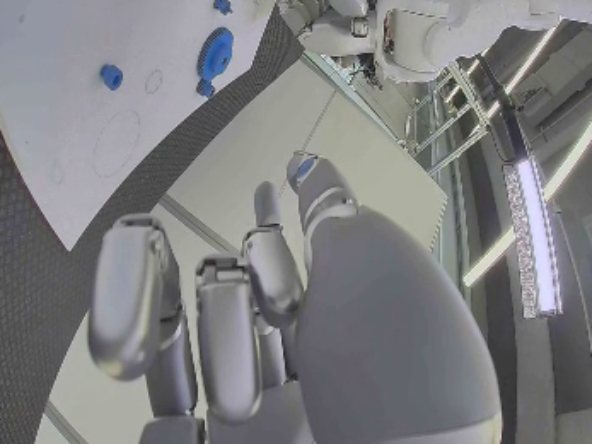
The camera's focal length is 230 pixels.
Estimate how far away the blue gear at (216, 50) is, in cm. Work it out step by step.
Actual size: about 6.4 cm
Edge pixels: (206, 83), (224, 28)
Apparent size = sqrt((224 - 206)^2 + (83 - 28)^2) = 58 px
Depth = focal length * actual size / apparent size = 230 * 6.4 / 58 = 25.4 cm
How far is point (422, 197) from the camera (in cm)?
140.3
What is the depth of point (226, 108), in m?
0.434
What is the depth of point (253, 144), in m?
1.035
